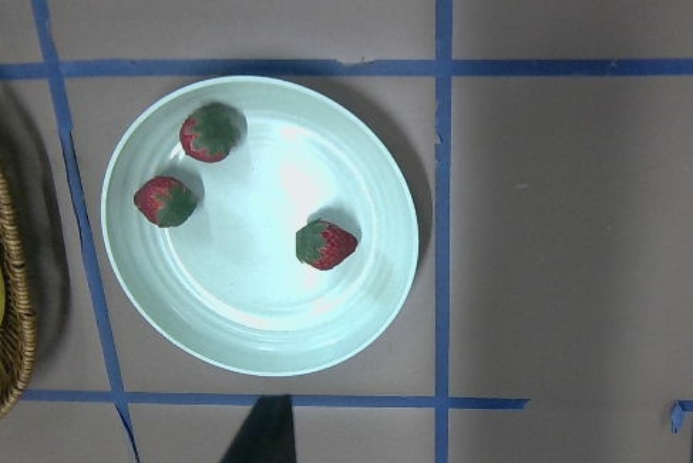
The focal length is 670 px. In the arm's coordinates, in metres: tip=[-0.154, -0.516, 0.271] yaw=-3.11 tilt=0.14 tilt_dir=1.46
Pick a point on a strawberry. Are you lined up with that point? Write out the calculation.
Strawberry: at (323, 244)
Going straight down, the gripper lands at: (479, 165)
Error right in the picture ≈ -0.095 m
Error up in the picture ≈ -0.042 m
Picture right, in the arm's axes = (cos(yaw), sin(yaw)) = (cos(-3.11), sin(-3.11)) = (-1.000, -0.032)
Picture up, in the arm's axes = (-sin(yaw), cos(yaw)) = (0.032, -1.000)
Move = error right · picture right + error up · picture up = -0.095 · (-1.000, -0.032) + (-0.042) · (0.032, -1.000) = (0.094, 0.045) m
New position = tip + move = (-0.154, -0.516) + (0.094, 0.045) = (-0.060, -0.471) m
Distance to move = √(0.094² + 0.045²) = 0.104 m
Lined up (within 0.02 m)? 0.104 ≥ 0.02, so no
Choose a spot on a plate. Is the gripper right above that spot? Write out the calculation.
Plate: at (219, 282)
Going straight down, the gripper lands at: (479, 165)
Error right in the picture ≈ -0.174 m
Error up in the picture ≈ -0.078 m
Picture right, in the arm's axes = (cos(yaw), sin(yaw)) = (cos(-3.11), sin(-3.11)) = (-1.000, -0.032)
Picture up, in the arm's axes = (-sin(yaw), cos(yaw)) = (0.032, -1.000)
Move = error right · picture right + error up · picture up = -0.174 · (-1.000, -0.032) + (-0.078) · (0.032, -1.000) = (0.172, 0.084) m
New position = tip + move = (-0.154, -0.516) + (0.172, 0.084) = (0.018, -0.432) m
Distance to move = √(0.172² + 0.084²) = 0.191 m
Lined up (within 0.02 m)? 0.191 ≥ 0.02, so no
